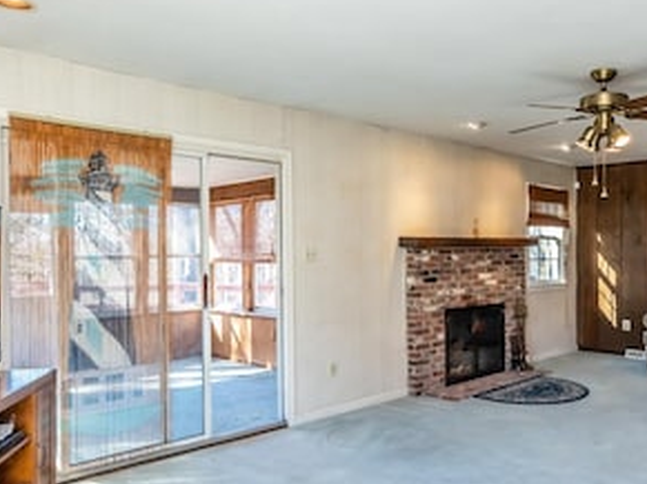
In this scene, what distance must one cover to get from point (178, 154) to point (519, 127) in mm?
2824

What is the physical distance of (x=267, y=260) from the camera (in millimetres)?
7032

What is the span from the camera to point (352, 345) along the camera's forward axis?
5488 mm

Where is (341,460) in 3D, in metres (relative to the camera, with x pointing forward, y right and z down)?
(4.11, 0.13, 1.37)

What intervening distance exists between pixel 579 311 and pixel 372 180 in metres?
3.87

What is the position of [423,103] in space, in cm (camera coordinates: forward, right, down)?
(481, 75, -101)

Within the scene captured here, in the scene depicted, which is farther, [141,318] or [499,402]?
[499,402]

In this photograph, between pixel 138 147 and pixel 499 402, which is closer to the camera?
pixel 138 147

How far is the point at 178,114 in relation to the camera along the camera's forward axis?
14.8 feet

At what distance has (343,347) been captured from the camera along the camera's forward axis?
5425mm

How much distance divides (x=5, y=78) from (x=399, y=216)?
3.16m

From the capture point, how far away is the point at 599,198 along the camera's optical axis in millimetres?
7808

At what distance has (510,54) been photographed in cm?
356

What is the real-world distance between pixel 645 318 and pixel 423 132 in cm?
322

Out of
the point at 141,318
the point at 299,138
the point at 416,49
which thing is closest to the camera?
the point at 416,49

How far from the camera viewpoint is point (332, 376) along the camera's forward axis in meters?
5.33

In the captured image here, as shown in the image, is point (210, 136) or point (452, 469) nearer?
point (452, 469)

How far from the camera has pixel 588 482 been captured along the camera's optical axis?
3.44 m

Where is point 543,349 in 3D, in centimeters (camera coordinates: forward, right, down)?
(743, 259, 127)

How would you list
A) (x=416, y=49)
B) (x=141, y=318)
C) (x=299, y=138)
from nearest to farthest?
(x=416, y=49) < (x=141, y=318) < (x=299, y=138)

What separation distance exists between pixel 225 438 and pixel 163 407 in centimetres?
53

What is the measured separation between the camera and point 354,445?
4429 mm

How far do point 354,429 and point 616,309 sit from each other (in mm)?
4329
